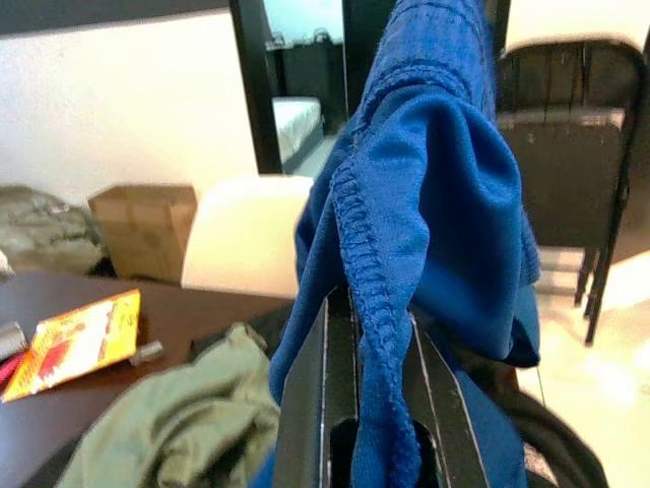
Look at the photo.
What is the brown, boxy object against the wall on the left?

It looks like a cardboard box.

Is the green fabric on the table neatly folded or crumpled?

The green fabric is crumpled.

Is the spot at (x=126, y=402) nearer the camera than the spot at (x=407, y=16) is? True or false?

false

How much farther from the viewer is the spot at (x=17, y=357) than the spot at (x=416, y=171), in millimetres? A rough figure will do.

approx. 399 mm

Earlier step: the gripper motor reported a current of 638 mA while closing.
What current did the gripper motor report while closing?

The gripper motor reported a current of 638 mA.

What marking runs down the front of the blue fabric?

A raised line of blue stitching runs down it.

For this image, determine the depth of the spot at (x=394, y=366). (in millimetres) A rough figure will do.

approx. 65 mm

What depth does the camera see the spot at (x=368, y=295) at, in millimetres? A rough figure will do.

approx. 71 mm

